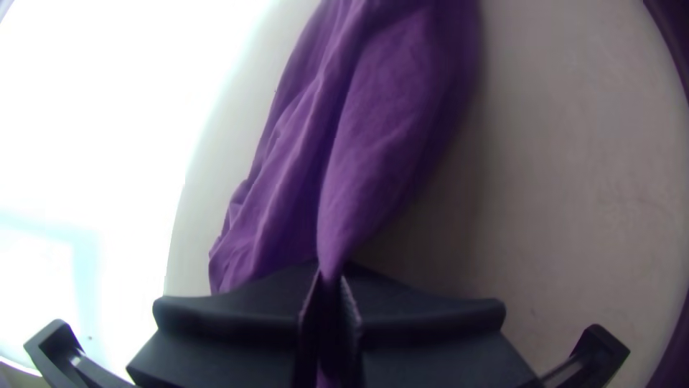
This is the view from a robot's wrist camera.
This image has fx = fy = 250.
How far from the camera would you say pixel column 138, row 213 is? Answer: 43.5 centimetres.
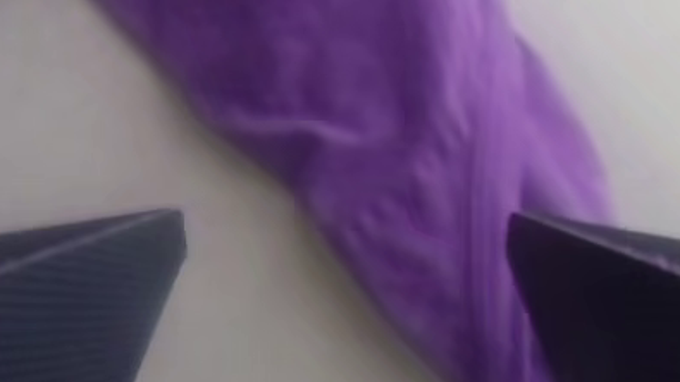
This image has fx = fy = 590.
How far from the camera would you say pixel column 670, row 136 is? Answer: 19.6 centimetres.
